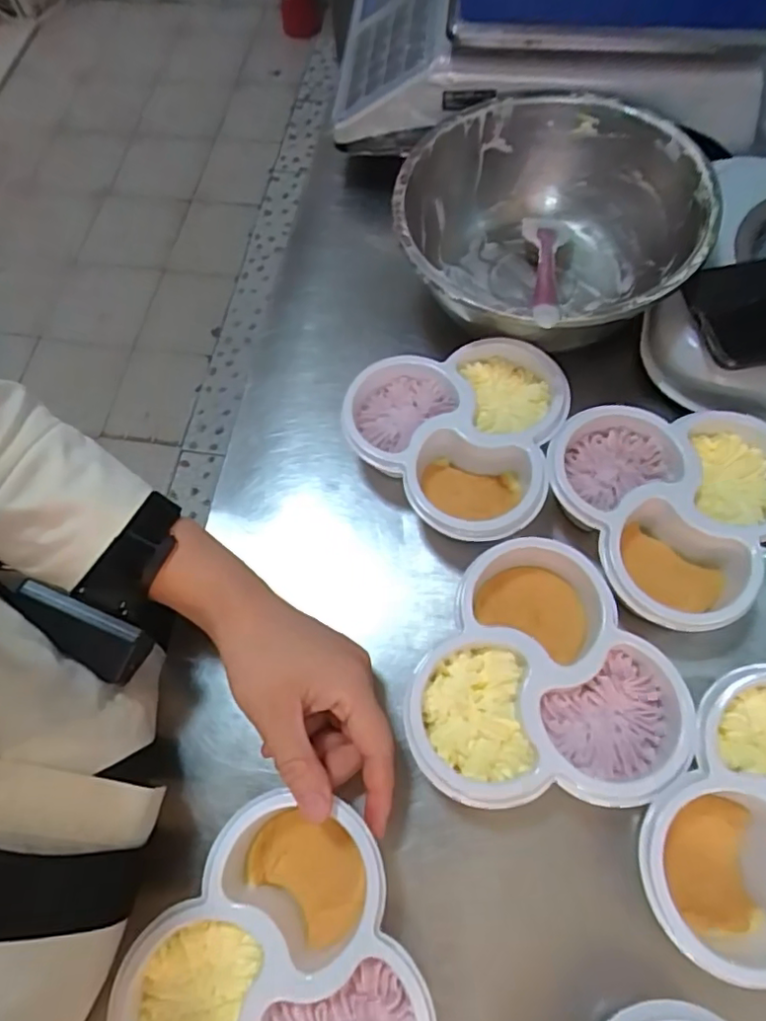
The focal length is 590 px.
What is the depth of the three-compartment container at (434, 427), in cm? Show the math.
Endpoints: (341, 413), (568, 413)
Real size ≈ 15.2 cm
Size in pixels = 568 - 341 = 227 px
Depth = focal length * real size / size in pixels = 590 * 15.2 / 227 = 39.5 cm
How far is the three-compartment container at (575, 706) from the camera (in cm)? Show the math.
Endpoints: (403, 716), (696, 716)
Real size ≈ 16.3 cm
Size in pixels = 696 - 403 = 293 px
Depth = focal length * real size / size in pixels = 590 * 16.3 / 293 = 32.8 cm
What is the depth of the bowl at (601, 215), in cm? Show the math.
Endpoints: (391, 213), (721, 213)
Real size ≈ 24.0 cm
Size in pixels = 721 - 391 = 330 px
Depth = focal length * real size / size in pixels = 590 * 24.0 / 330 = 42.9 cm
